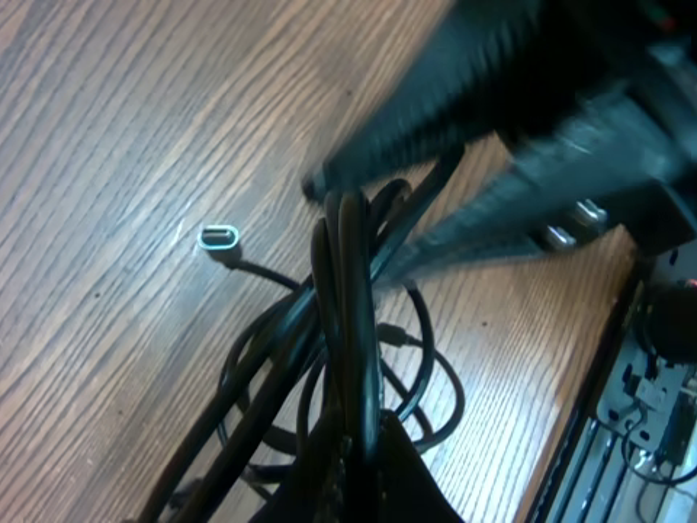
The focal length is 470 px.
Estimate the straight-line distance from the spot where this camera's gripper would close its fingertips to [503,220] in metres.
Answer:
0.062

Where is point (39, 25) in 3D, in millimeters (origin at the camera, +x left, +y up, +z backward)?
(196, 150, -306)

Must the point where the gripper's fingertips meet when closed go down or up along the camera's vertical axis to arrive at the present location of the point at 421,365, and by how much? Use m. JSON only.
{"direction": "down", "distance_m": 0.044}

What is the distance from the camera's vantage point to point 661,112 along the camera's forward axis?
10.0 centimetres

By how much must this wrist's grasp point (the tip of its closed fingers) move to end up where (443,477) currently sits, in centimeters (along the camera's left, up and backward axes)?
(-6.8, -12.7, -25.3)

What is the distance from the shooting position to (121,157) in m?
0.311

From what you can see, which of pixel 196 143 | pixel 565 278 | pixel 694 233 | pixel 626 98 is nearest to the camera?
pixel 626 98

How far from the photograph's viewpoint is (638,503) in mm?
370

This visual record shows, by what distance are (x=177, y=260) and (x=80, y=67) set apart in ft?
0.456

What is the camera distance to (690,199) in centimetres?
12.6

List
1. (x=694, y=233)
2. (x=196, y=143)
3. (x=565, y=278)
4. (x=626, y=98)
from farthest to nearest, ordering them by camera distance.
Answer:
(x=565, y=278), (x=196, y=143), (x=694, y=233), (x=626, y=98)

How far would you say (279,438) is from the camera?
310 millimetres

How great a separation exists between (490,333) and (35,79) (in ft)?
1.179

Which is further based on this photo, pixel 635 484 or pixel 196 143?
pixel 635 484

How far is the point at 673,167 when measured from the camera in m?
0.102

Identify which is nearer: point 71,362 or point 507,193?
point 507,193

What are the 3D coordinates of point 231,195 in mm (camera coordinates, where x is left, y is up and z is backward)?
(80, 45, -328)

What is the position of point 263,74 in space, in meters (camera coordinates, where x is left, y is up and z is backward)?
(0.061, 0.134, -0.341)

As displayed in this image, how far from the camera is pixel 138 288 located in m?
0.307

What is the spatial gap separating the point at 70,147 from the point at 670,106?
322 millimetres

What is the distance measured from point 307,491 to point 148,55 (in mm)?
336

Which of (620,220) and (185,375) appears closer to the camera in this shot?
(620,220)

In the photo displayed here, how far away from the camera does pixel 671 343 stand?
34.6 centimetres

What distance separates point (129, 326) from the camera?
0.303 m

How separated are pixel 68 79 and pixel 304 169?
159mm

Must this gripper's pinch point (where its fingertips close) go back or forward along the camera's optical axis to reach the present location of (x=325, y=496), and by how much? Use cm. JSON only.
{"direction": "back", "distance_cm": 3.5}

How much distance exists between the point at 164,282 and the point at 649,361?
0.378 meters
